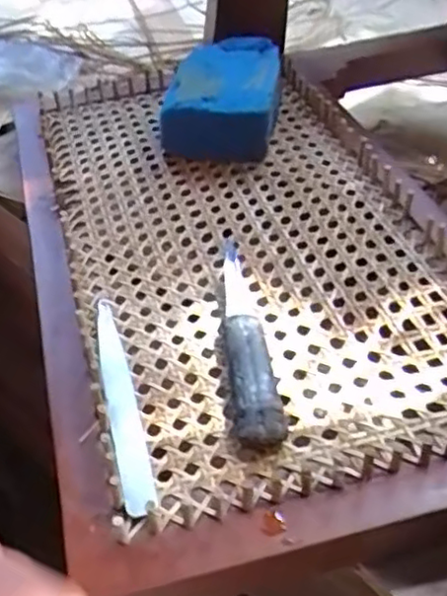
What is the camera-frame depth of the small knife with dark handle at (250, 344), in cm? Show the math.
Edges: (231, 238), (258, 448)
Physical size across the line of sight ≈ 12.8 cm
Apparent size = √((258 − 231)² + (448 − 238)²) = 212 px
Focal length ≈ 650 px
Depth = focal length × physical size / apparent size = 650 × 12.8 / 212 = 39.2 cm
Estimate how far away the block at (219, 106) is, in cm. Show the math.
Edges: (231, 37), (230, 162)
Physical size across the line of sight ≈ 10.9 cm
Apparent size = √((231 − 230)² + (162 − 37)²) = 125 px
Depth = focal length × physical size / apparent size = 650 × 10.9 / 125 = 56.7 cm
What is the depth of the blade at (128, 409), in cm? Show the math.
Edges: (102, 299), (143, 517)
Physical size across the line of sight ≈ 12.7 cm
Apparent size = √((143 − 102)² + (517 − 299)²) = 222 px
Depth = focal length × physical size / apparent size = 650 × 12.7 / 222 = 37.2 cm
